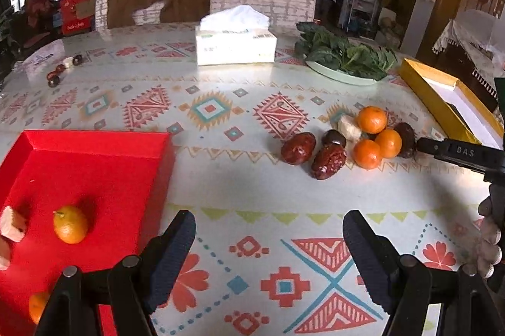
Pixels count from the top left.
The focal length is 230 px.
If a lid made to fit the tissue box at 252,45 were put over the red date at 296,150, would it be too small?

No.

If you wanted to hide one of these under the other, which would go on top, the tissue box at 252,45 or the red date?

The tissue box.

